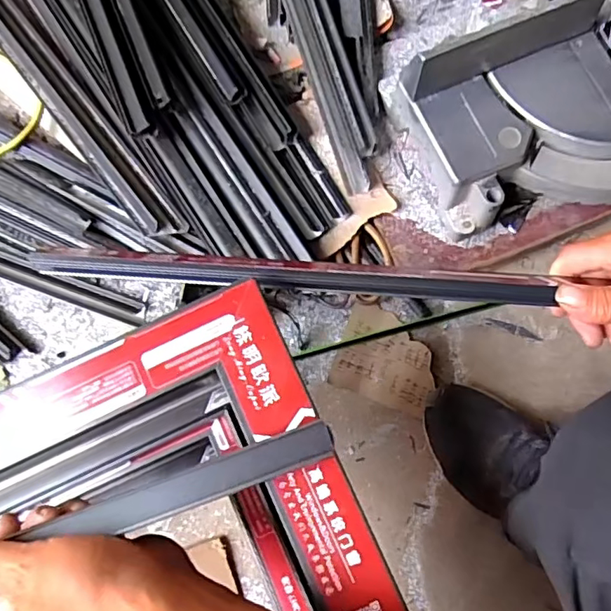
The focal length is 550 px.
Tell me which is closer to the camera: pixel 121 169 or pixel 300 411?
pixel 300 411

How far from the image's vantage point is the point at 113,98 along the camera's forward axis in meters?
0.679

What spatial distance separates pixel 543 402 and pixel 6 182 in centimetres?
68.4

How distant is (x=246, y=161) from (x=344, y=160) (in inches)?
4.55

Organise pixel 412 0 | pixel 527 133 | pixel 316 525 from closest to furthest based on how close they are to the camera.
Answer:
pixel 316 525 < pixel 527 133 < pixel 412 0

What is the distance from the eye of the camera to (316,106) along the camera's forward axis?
700 millimetres

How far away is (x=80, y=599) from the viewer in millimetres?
309

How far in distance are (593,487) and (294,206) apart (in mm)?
521

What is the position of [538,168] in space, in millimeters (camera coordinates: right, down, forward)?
(263, -154, 618)

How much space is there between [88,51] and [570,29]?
56.1cm

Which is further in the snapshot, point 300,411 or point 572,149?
point 572,149

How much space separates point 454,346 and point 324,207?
0.744 feet

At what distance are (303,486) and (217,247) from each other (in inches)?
13.51

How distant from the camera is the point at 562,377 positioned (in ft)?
2.087

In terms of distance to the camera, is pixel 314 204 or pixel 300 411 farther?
pixel 314 204

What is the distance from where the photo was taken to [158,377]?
386mm

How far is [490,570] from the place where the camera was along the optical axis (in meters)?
0.587

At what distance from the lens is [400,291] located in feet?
1.345

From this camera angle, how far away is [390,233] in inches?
25.95

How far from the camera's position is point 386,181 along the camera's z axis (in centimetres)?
67.6

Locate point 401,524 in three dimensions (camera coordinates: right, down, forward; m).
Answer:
(0.108, 0.247, 0.602)

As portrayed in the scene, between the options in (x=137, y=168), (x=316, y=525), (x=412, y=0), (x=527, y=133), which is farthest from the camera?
(x=412, y=0)

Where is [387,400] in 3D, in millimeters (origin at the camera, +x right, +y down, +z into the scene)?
(97, 112, 637)
